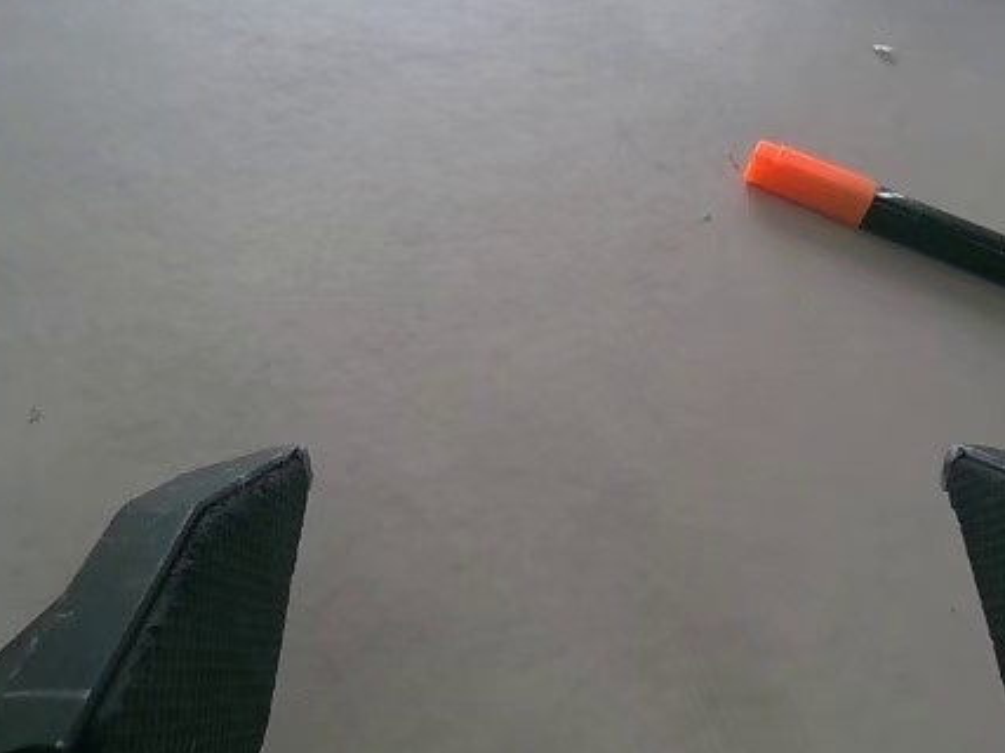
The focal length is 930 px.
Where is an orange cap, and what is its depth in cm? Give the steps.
Location: (794, 175)
Endpoints: (754, 156), (868, 206)
Apparent size = √((868 − 754)² + (206 − 156)²) = 124 px
True size ≈ 3.1 cm
Distance = focal length × true size ÷ apparent size = 930 × 3.1 ÷ 124 = 23.2 cm
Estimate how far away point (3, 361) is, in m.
0.163
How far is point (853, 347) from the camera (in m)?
0.210
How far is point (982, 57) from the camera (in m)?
0.297
